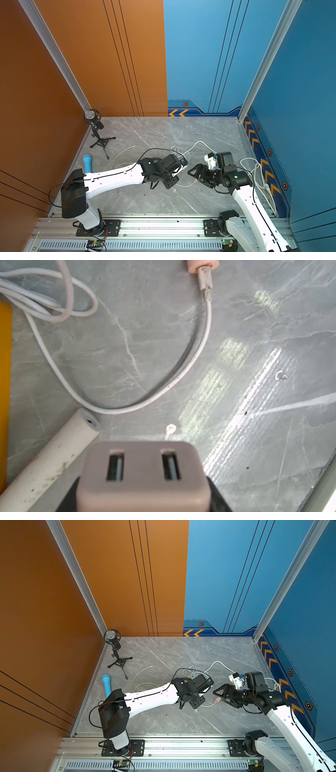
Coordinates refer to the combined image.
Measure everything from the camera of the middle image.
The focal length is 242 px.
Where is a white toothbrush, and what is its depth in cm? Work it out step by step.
Location: (34, 481)
Opposite edges: (10, 484), (33, 505)
Span in pixels = sqrt((33 - 10)^2 + (505 - 484)^2) = 31 px
True span: about 2.4 cm
Depth = focal length * true span / span in pixels = 242 * 2.4 / 31 = 18.7 cm
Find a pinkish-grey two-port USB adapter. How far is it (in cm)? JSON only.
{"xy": [143, 495], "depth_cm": 6.8}
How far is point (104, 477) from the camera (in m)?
0.07
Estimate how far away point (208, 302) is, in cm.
19.6
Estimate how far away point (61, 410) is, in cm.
20.9
